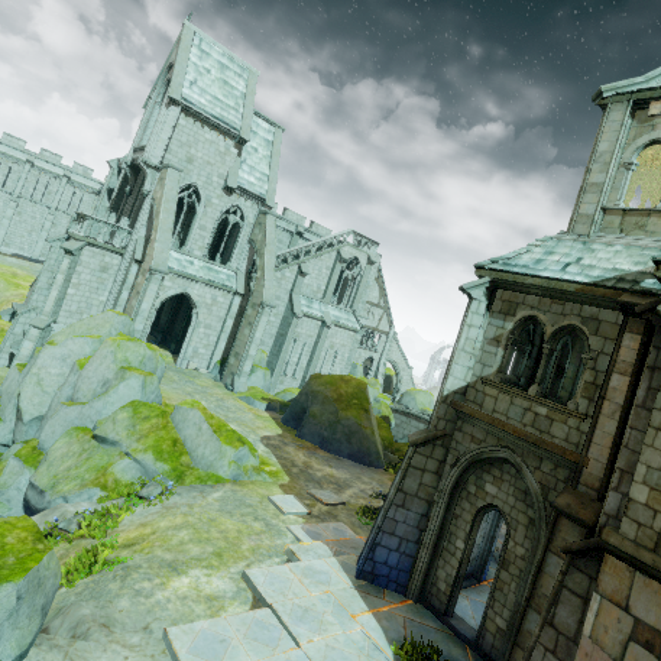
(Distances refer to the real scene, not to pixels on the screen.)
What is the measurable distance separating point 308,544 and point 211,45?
100 ft

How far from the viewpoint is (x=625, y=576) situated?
6723 mm

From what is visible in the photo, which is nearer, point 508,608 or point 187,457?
point 508,608

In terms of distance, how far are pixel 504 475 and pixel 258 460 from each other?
9.80m

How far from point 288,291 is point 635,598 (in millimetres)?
31704

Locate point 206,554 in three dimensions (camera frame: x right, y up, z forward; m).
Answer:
(-2.85, -5.18, 11.64)

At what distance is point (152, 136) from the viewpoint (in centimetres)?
2757

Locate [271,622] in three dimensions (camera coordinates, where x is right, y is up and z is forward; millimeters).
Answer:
(-1111, -5675, 9773)

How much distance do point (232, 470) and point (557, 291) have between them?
12.1 m

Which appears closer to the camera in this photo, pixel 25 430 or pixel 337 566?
pixel 337 566

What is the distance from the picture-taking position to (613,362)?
907cm

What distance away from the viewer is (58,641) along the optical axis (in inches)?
303

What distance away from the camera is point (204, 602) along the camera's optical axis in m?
10.0

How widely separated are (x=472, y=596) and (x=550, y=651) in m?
5.62

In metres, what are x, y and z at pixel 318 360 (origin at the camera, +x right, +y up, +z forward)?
(-0.82, -2.36, 38.70)

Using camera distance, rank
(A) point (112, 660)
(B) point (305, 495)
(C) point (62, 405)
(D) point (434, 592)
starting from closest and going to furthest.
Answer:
(A) point (112, 660) < (D) point (434, 592) < (B) point (305, 495) < (C) point (62, 405)

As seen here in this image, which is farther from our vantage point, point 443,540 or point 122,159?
point 122,159

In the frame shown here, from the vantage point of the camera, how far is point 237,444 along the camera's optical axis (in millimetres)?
17148

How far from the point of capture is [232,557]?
38.7ft

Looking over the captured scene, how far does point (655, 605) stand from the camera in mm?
6396

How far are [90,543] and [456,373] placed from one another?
9921 millimetres

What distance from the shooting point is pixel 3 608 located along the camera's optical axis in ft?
20.6

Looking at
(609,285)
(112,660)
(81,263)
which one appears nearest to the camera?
(112,660)
